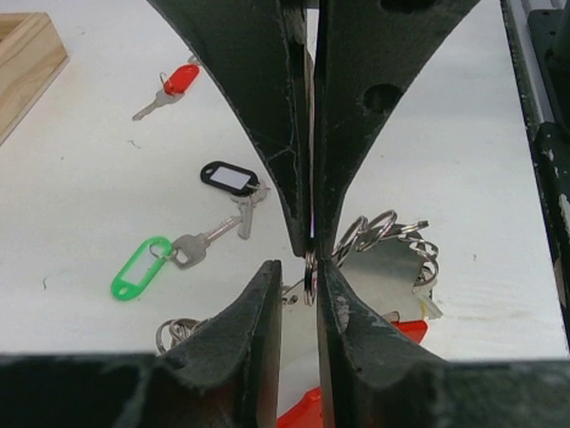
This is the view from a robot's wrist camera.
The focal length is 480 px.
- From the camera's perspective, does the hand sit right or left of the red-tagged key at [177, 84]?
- right
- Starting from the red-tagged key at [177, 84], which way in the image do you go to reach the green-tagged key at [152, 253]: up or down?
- down
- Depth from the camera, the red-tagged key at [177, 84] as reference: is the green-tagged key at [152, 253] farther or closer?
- closer
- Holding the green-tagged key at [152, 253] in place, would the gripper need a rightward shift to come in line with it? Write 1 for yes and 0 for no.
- 0
